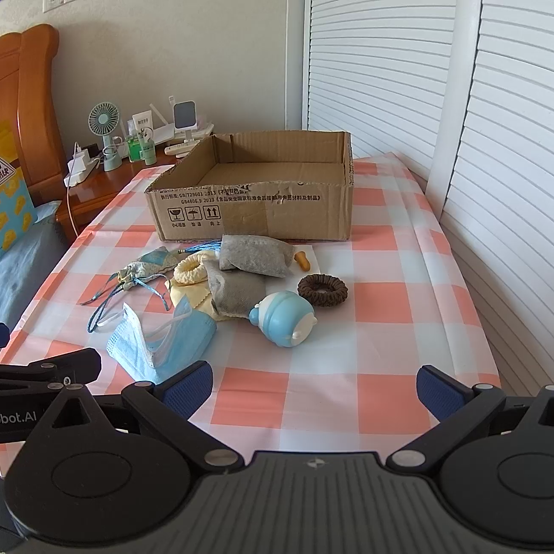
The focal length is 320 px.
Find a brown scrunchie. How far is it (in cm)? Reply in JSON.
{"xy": [325, 291], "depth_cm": 31.9}
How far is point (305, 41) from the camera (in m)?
0.828
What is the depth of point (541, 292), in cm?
33.5
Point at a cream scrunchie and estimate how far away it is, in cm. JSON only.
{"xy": [190, 272], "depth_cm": 31.8}
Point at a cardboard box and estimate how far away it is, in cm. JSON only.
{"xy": [270, 183], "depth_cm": 32.8}
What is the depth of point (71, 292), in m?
0.321
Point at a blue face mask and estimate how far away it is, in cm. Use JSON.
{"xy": [152, 356], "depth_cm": 20.5}
